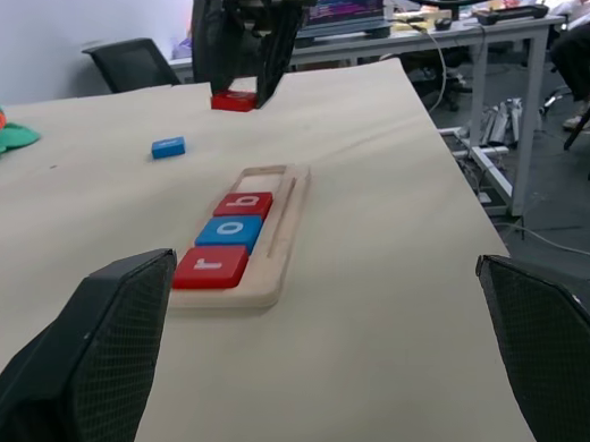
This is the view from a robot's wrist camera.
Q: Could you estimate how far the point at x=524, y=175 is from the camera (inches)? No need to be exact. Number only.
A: 60
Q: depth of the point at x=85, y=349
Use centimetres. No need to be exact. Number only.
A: 6
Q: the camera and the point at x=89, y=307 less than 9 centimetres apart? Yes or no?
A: yes
